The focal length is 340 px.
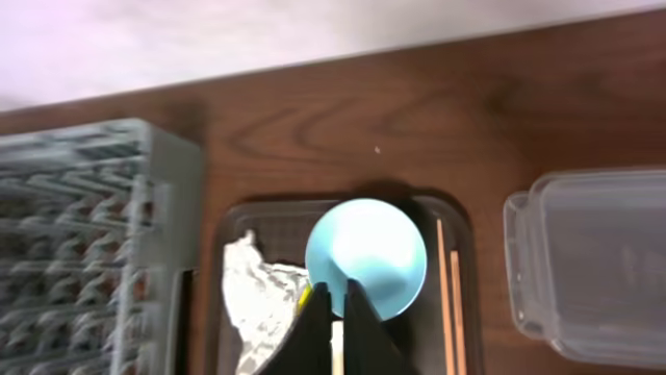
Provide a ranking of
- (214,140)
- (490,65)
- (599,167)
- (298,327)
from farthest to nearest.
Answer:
(214,140) → (490,65) → (599,167) → (298,327)

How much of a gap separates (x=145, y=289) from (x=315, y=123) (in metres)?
0.28

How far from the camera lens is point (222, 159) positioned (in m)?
0.47

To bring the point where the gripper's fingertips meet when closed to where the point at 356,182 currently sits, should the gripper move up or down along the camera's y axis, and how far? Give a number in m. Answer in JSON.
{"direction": "up", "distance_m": 0.039}

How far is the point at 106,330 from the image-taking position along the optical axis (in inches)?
16.89

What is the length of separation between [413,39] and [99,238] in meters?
0.50

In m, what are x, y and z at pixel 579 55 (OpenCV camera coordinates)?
(0.276, -0.144, 0.370)

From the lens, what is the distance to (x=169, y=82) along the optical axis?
0.52 m

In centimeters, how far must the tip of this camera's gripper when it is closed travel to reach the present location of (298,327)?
2.9

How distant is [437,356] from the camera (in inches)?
13.36

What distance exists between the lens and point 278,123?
1.510 feet

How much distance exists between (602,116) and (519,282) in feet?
0.64

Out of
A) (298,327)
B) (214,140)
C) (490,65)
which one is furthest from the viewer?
(214,140)

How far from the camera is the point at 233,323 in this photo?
401 millimetres

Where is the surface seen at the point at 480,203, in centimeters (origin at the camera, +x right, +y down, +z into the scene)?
(16.3, 1.9, 36.5)

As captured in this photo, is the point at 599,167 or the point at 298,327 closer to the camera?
the point at 298,327

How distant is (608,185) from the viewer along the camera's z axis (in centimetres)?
33.0

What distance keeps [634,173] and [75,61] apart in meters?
0.68

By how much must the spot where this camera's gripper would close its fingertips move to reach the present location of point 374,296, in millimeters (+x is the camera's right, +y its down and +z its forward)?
(47, 83, 265)

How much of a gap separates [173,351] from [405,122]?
0.38 meters

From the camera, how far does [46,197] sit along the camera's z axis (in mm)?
476

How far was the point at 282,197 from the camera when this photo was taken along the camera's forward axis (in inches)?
17.01

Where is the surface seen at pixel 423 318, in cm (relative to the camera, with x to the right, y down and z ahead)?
(9.7, 13.8, 35.1)

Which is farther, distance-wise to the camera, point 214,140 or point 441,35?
point 214,140

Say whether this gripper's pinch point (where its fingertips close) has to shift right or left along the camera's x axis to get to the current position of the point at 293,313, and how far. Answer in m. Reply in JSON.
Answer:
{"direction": "left", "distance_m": 0.041}

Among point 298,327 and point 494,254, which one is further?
point 494,254

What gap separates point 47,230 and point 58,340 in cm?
14.9
